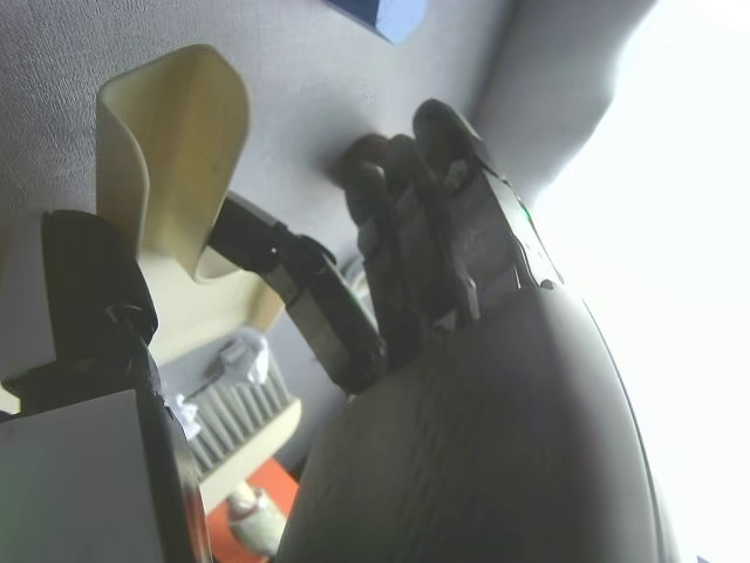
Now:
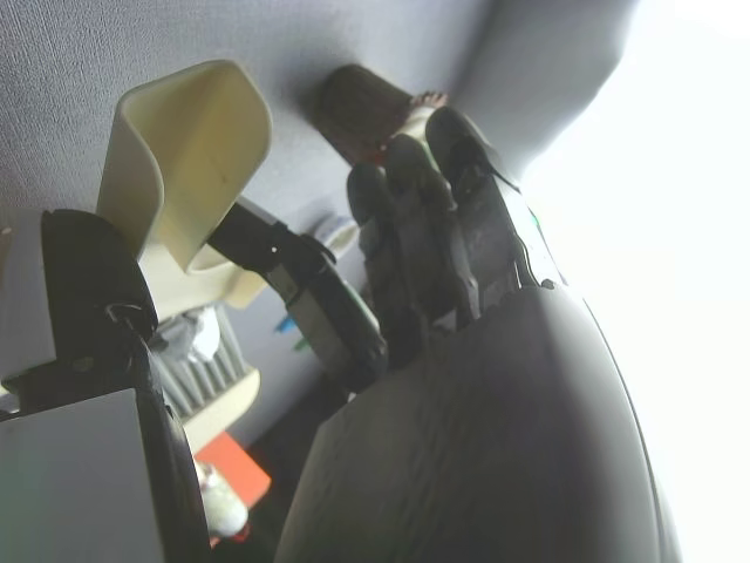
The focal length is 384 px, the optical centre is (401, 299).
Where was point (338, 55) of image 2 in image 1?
[356, 126]
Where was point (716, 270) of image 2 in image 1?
[734, 282]
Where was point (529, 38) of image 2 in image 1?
[527, 85]
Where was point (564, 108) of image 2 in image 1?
[565, 144]
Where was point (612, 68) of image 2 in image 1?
[606, 107]
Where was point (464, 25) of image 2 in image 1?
[467, 81]
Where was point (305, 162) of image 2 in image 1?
[333, 216]
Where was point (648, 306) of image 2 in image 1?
[671, 320]
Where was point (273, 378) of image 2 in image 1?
[312, 406]
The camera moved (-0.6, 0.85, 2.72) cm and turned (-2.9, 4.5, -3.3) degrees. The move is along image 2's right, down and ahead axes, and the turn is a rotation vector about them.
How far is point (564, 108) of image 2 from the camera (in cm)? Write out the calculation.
Same point in image 1: (565, 144)
Lens distortion: small
Corrected for the turn = (565, 144) rotated by (2.9, -4.5, 3.3) degrees = (542, 135)
Disparity in y = 135 − 108 = 27 px
Pixels from centre = 135 − 299 = -164 px
Depth = (focal length × move down − pixels from centre × move ahead) ÷ disparity = (384 × 0.85 − (-164) × 2.72) ÷ 27 = (326.4 − (-446.08)) ÷ 27 = 772.48 ÷ 27 = 28.6 cm
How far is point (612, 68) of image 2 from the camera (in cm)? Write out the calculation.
Same point in image 1: (606, 107)
Lens distortion: small
Corrected for the turn = (606, 107) rotated by (2.9, -4.5, 3.3) degrees = (584, 101)
Disparity in y = 101 − 68 = 33 px
Pixels from centre = 101 − 299 = -198 px
Depth = (focal length × move down − pixels from centre × move ahead) ÷ disparity = (384 × 0.85 − (-198) × 2.72) ÷ 33 = (326.4 − (-538.56)) ÷ 33 = 864.96 ÷ 33 = 26.2 cm
